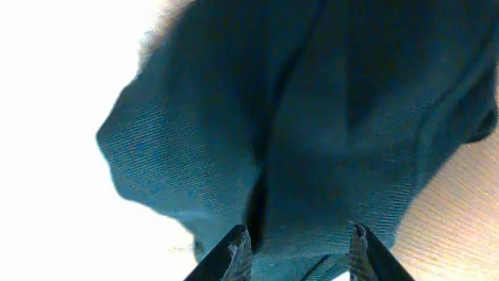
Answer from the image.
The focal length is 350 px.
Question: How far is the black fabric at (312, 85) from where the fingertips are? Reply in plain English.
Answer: The separation between the fingertips and the black fabric at (312, 85) measures 8 centimeters.

